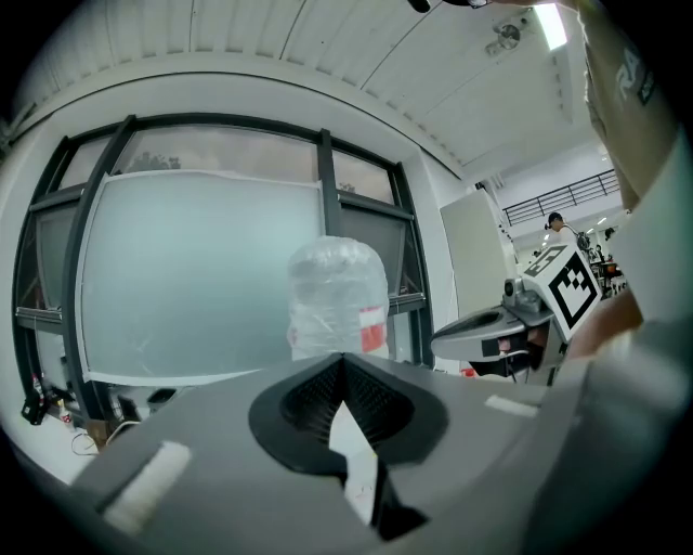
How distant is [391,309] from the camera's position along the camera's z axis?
1.191 meters

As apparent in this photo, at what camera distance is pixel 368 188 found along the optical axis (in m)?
1.389

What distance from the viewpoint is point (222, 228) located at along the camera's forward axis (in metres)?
0.765

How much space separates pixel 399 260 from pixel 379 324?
1139 mm

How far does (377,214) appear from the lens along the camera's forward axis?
1.318 m

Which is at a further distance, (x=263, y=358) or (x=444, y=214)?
(x=444, y=214)

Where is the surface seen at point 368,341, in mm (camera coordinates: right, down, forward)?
(59, 151, 353)

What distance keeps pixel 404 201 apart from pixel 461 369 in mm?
1647

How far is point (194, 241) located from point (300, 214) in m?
0.649

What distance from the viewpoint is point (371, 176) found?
1.445 metres

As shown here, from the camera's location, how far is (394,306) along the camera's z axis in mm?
1211

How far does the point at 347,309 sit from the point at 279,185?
1014mm

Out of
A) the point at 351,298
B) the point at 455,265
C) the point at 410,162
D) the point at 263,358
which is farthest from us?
the point at 410,162

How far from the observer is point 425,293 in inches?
54.73

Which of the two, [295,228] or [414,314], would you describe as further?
[414,314]

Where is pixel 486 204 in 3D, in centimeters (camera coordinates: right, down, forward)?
(107.1, -53.1, 92.2)

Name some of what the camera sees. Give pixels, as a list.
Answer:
- water bottle [338,299]
- frosted window [185,276]

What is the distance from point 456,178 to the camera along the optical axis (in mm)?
1851
